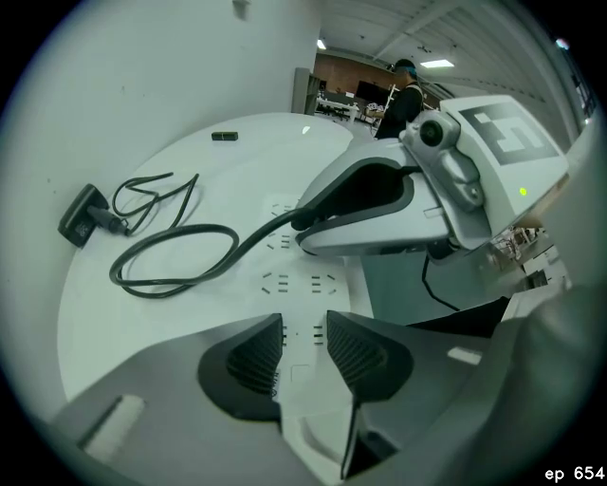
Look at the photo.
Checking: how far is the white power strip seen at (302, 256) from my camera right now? 0.150 meters
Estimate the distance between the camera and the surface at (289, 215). 0.114 meters
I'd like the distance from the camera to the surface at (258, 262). 0.148 meters
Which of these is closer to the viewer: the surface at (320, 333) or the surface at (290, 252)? the surface at (320, 333)
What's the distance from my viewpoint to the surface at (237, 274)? 0.144 meters
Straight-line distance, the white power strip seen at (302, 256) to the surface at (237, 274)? 0.072 meters
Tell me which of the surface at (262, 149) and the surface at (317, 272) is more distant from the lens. the surface at (262, 149)
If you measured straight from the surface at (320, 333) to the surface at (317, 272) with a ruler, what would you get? 0.057 meters
